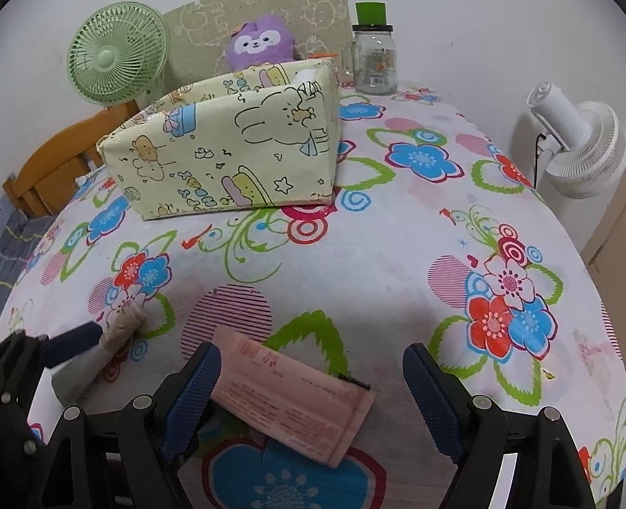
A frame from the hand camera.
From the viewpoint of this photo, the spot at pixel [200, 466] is 9.3 centimeters away.
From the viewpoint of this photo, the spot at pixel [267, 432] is 10.3 centimeters away.
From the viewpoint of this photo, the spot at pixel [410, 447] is 9.2 centimeters away.
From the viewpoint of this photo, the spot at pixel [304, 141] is 16.6 centimeters away.
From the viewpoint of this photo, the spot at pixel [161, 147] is 16.6 centimeters away.
